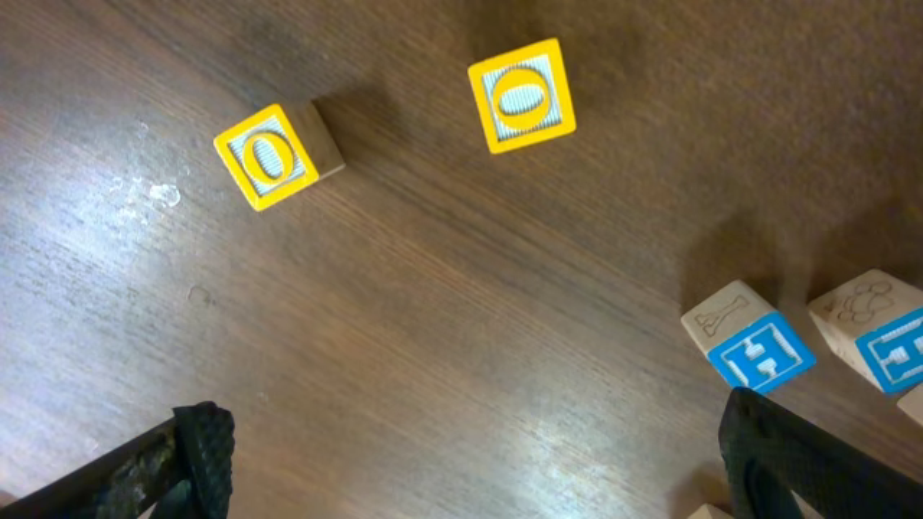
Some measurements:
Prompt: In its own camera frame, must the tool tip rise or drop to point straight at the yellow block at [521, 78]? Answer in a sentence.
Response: Go up.

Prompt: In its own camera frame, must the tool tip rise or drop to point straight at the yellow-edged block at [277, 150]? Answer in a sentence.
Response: Go up.

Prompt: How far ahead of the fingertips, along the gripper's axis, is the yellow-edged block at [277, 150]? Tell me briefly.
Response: About 9.8 centimeters, forward only.

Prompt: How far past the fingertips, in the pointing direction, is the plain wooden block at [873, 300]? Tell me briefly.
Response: Close to 8.5 centimeters.

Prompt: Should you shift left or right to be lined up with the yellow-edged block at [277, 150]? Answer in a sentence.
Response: Pretty sure it's left.

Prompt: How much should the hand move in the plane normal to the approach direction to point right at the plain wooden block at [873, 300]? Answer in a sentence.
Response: Go 16.1 centimeters to the right and 2.1 centimeters down.

